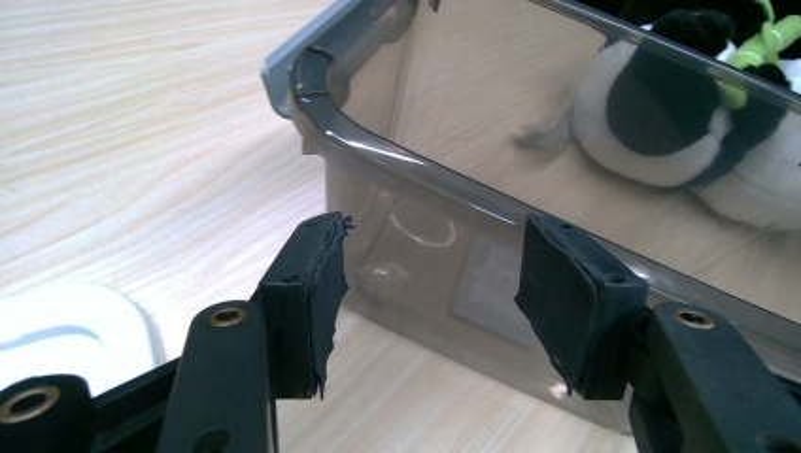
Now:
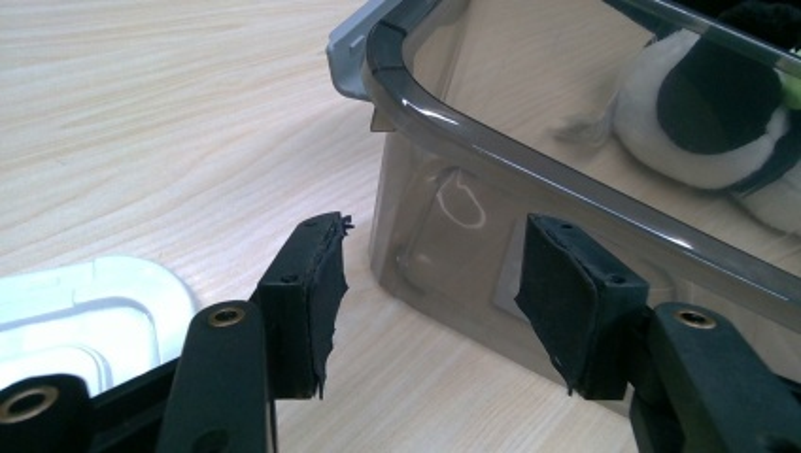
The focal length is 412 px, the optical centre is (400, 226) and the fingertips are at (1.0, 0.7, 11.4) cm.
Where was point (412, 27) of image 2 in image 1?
[340, 51]
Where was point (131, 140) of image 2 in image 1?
[86, 164]
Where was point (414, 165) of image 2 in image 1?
[359, 183]
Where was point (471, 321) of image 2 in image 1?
[430, 331]
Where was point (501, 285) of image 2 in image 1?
[460, 295]
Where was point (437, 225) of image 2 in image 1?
[391, 240]
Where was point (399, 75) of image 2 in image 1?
[322, 101]
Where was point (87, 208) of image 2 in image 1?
[39, 235]
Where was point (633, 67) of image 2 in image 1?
[587, 73]
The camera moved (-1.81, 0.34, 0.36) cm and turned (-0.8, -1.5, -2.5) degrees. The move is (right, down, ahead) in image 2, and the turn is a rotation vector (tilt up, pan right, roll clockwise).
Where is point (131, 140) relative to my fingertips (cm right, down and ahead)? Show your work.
Match in image 1: (86, 164)
Lens distortion: small
Without the rotation = (86, 164) rotated by (0.8, 1.5, 2.5) degrees = (105, 146)
Disparity in x = 105 − 131 = -26 px
Pixels from centre = 105 − 400 = -295 px
Depth = (focal length × move right − pixels from centre × move ahead) / disparity = (412 × (-1.81) − (-295) × 0.36) / (-26) = (-745.72 − (-106.2)) / (-26) = -639.52 / (-26) = 24.6 cm
Right of the camera ≈ -16.3 cm
Down from the camera ≈ -5.2 cm
Offset = (right, down, depth) − fingertips = (-16.3, -5.2, 24.6) − (1.0, 0.7, 11.4) = (-17.3, -5.9, 13.2) cm
Between the fingers? no
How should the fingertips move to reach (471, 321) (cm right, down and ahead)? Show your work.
Match in image 1: (430, 331)
Lens distortion: small
Without the rotation = (430, 331) rotated by (0.8, 1.5, 2.5) degrees = (436, 327)
Disparity in x = 436 − 471 = -35 px
Pixels from centre = 436 − 400 = 36 px
Depth = (focal length × move right − pixels from centre × move ahead) / disparity = (412 × (-1.81) − 36 × 0.36) / (-35) = (-745.72 − 12.96) / (-35) = -758.68 / (-35) = 21.7 cm
Right of the camera = (x − centre x) × depth / focal length = (471 − 400) × 21.7 / 412 = 3.7 cm
Down from the camera = (y − centre y) × depth / focal length = (321 − 226) × 21.7 / 412 = 5.0 cm
Offset = (right, down, depth) − fingertips = (3.7, 5.0, 21.7) − (1.0, 0.7, 11.4) = (2.7, 4.3, 10.3) cm
Between the fingers? no
